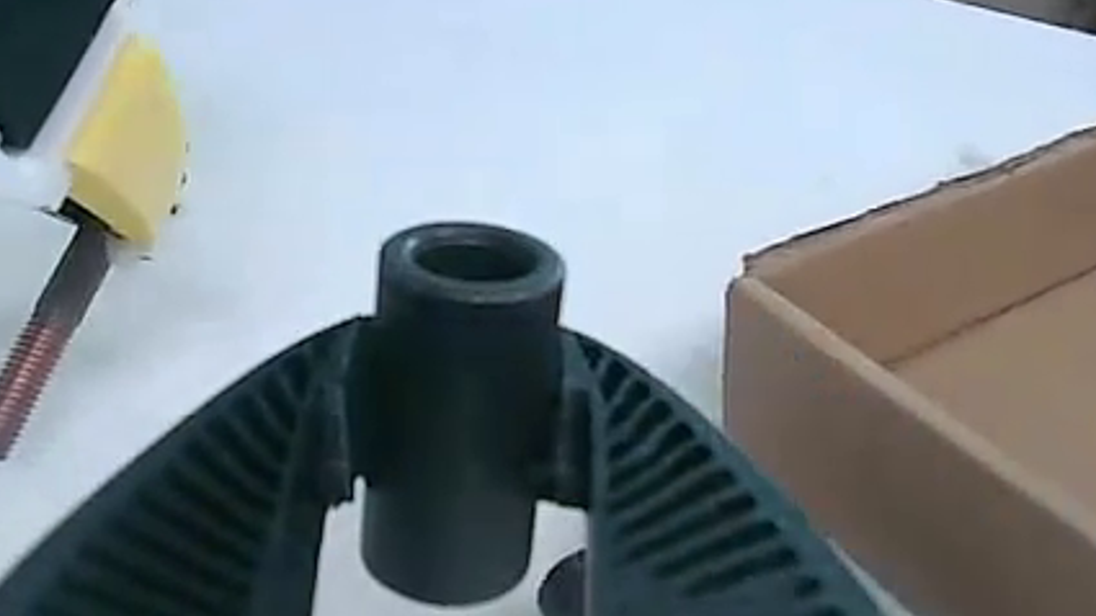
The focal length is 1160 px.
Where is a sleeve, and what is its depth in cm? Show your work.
Location: (465, 400)
Opposite edges: (432, 604), (473, 225)
Apparent size = √((473 − 432)² + (604 − 225)²) = 381 px
Real size ≈ 4.1 cm
Distance = focal length × real size / apparent size = 1160 × 4.1 / 381 = 12.5 cm
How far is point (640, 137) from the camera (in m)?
0.345
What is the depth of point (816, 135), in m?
0.344
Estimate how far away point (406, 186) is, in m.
0.318
